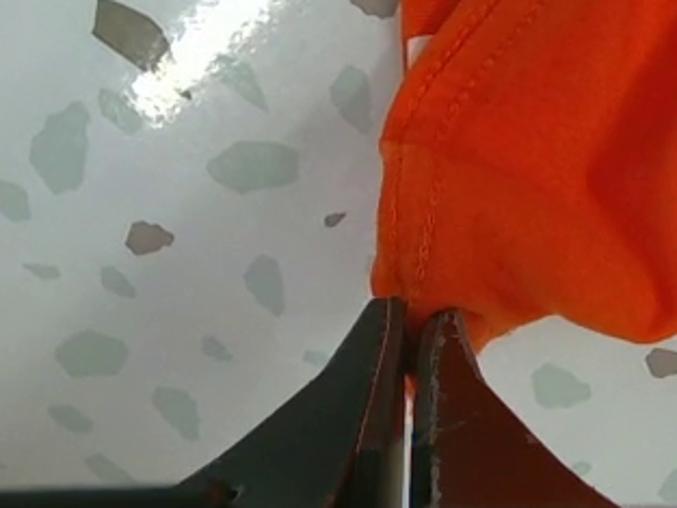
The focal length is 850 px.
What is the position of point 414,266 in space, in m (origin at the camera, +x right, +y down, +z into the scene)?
(0.015, 0.002, 0.167)

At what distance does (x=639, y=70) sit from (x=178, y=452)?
15.1 cm

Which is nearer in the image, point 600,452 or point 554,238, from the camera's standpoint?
point 554,238

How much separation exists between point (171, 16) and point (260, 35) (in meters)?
0.019

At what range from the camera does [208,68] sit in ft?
0.616

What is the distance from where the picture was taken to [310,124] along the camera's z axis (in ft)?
0.624

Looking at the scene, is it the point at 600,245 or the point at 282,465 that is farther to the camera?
the point at 600,245

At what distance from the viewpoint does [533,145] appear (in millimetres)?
168

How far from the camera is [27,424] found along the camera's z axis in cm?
23.3

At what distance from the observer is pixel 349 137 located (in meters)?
0.190

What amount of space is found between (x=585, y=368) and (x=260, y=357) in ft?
0.265

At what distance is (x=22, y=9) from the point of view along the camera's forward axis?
18.7cm

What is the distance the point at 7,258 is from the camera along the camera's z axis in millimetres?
213

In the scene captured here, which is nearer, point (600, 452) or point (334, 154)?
point (334, 154)

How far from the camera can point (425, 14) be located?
16.7 centimetres

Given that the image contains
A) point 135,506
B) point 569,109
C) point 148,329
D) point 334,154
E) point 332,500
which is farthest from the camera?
point 148,329

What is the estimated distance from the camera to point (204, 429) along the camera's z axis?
0.746 feet

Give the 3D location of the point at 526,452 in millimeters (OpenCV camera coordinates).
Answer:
(19, 20, 83)

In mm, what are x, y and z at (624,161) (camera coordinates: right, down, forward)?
(59, -19, 167)

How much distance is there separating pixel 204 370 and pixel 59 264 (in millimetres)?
43

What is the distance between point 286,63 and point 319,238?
0.138 feet

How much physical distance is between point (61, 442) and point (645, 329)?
0.495ft

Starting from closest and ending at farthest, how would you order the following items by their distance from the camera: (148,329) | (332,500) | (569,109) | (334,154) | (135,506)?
(135,506)
(332,500)
(569,109)
(334,154)
(148,329)
